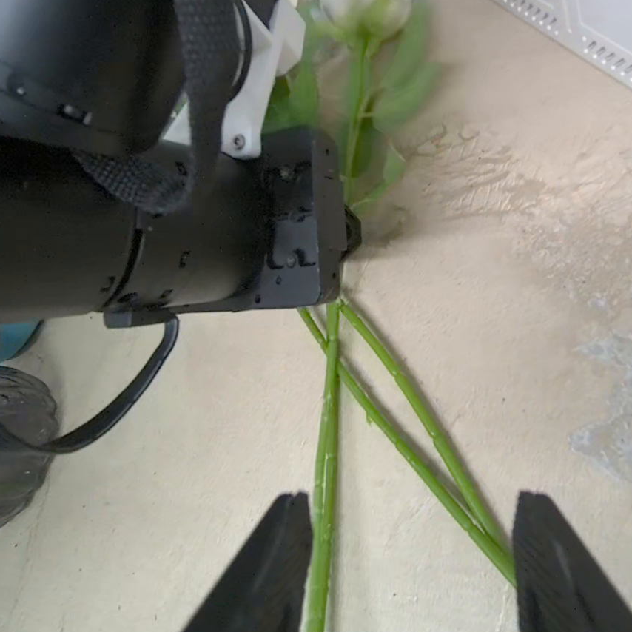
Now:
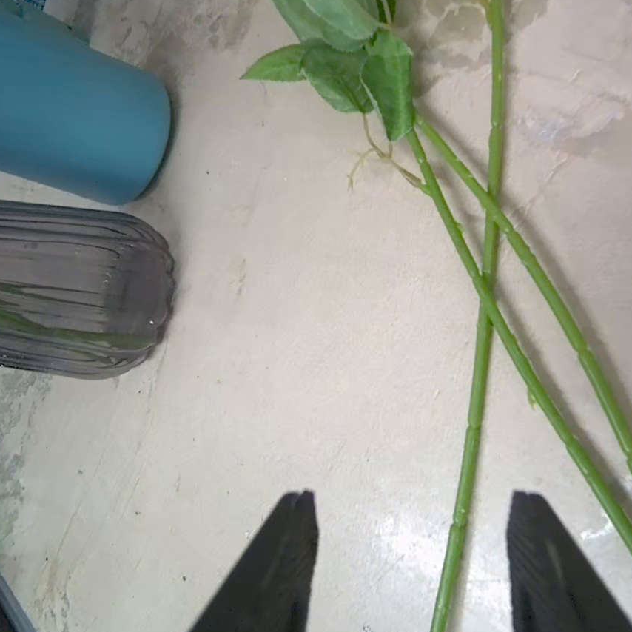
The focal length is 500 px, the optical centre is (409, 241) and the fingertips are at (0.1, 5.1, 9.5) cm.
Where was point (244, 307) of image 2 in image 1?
[131, 426]
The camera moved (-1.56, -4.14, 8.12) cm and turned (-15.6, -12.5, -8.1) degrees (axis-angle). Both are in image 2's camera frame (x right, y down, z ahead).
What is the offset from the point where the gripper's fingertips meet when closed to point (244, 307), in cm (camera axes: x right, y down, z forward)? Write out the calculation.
Match in image 1: (131, 426)
Lens distortion: small, but non-square pixels can throw off triangulation
Depth: about 29.7 cm
Right of the camera: about -9.8 cm
Down from the camera: about 3.6 cm
From the fingertips = (right, down, depth) - fingertips = (-9.8, 3.6, 29.7) - (0.1, 5.1, 9.5) = (-9.9, -1.5, 20.2) cm
Between the fingers? no
